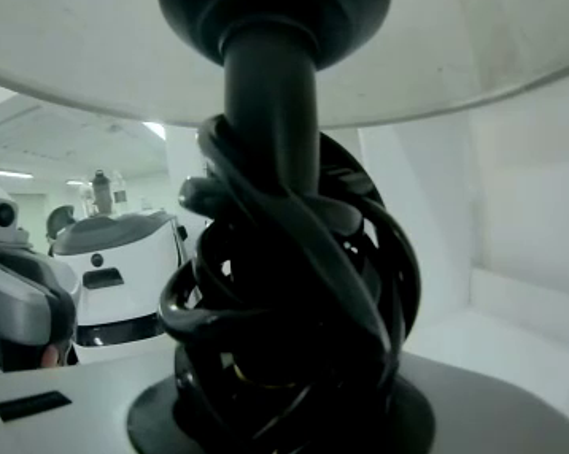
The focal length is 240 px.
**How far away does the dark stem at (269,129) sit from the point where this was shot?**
around 5.7 cm

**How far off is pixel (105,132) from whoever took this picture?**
around 282.3 cm

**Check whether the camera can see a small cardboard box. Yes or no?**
no

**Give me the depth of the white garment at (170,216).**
can't see any white garment

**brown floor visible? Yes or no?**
no

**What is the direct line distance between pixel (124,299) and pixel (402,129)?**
around 103.5 cm

